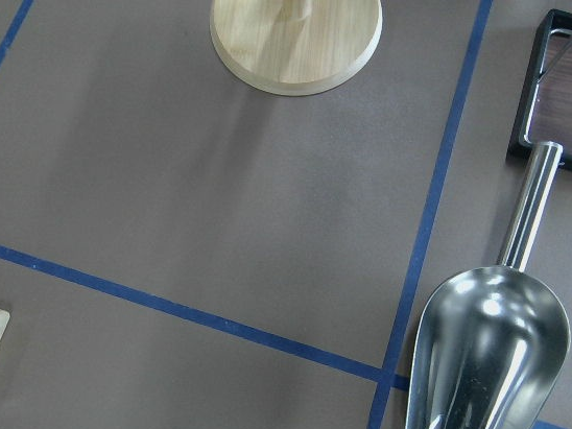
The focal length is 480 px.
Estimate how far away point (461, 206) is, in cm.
38.5
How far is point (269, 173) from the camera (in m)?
0.40
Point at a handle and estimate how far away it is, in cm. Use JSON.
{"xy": [546, 153], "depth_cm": 32.7}
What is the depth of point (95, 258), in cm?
38.6
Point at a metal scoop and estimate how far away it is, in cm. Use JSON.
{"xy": [493, 329], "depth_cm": 33.1}
